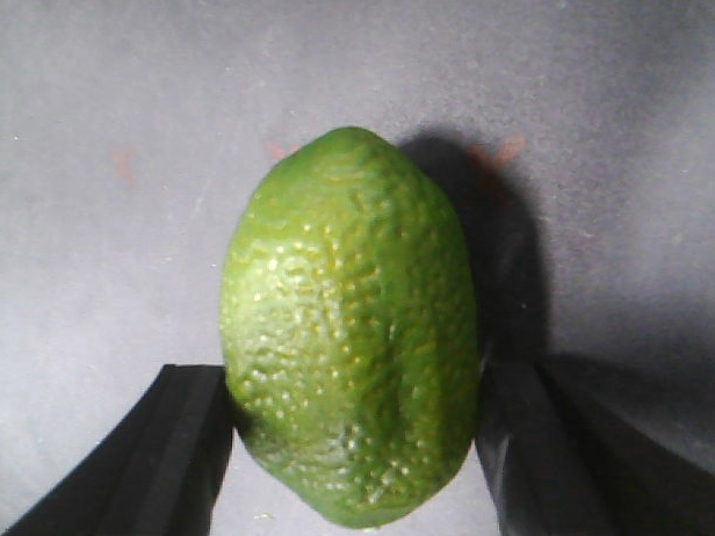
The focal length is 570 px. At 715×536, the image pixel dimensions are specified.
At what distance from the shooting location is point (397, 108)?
138mm

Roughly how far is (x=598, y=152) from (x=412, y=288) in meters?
0.05

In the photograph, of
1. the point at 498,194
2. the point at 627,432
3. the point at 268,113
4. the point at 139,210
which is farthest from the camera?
the point at 139,210

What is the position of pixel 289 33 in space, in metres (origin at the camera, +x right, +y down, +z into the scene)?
(-0.018, -0.063, 0.152)

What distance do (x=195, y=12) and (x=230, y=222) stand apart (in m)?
0.07

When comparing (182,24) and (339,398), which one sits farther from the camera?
(182,24)

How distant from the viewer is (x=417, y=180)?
3.96 inches

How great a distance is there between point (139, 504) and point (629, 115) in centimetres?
10.8

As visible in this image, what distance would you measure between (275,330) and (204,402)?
18mm

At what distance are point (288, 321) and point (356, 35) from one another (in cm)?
8.1

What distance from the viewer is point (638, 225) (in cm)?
11.7

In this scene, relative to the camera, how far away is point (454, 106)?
13.0cm

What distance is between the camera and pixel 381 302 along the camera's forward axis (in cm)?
9.6

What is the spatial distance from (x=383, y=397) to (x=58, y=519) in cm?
5.0

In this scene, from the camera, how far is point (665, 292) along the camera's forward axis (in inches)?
4.53

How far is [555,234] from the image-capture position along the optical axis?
139mm

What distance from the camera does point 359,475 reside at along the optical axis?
4.10 inches

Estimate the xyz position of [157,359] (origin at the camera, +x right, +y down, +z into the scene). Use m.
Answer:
(-0.078, 0.036, 0.225)

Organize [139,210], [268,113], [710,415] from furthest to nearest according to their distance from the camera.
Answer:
1. [139,210]
2. [268,113]
3. [710,415]

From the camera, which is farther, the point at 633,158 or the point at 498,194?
the point at 498,194

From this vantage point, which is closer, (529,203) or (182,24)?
(529,203)

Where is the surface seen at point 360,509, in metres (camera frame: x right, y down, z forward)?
(0.001, 0.045, 0.108)

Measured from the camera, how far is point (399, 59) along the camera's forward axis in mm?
136
